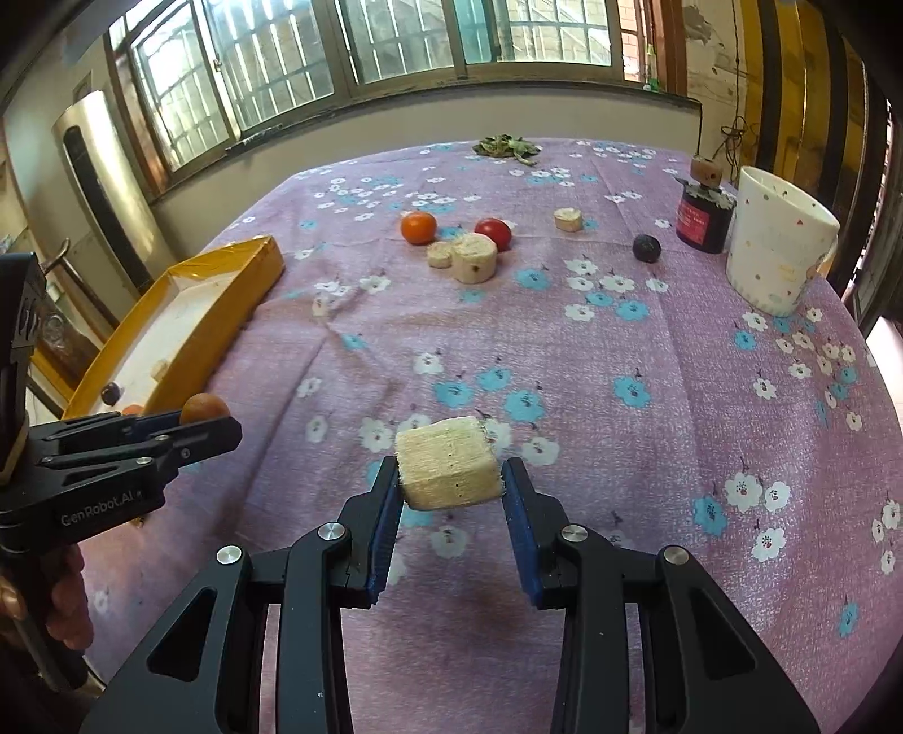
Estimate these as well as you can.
**Question:** In the real world, how wide is the pale cane chunk seen at (446,459)?
[A] 3 centimetres
[B] 2 centimetres
**Answer:** A

**Question:** Pick the farther one: the red tomato seen at (496,230) or the pale cane chunk seen at (446,459).
[A] the pale cane chunk
[B] the red tomato
**Answer:** B

**Question:** Please tell me the depth of the flowered purple cloth as seen from the camera.
[A] 16 centimetres
[B] 8 centimetres
[C] 32 centimetres
**Answer:** A

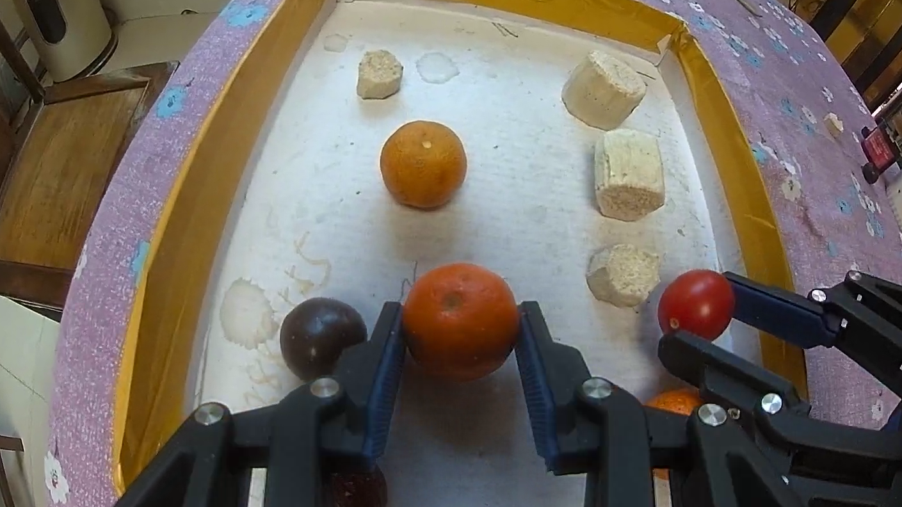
**Question:** In the real world, how wide is the orange seen at (458,312)?
[A] 2 centimetres
[B] 3 centimetres
[C] 6 centimetres
**Answer:** B

**Question:** Please tell me the depth of the red fruit seen at (696,303) as seen from the camera.
[A] 3 centimetres
[B] 11 centimetres
[C] 7 centimetres
[D] 5 centimetres
**Answer:** B

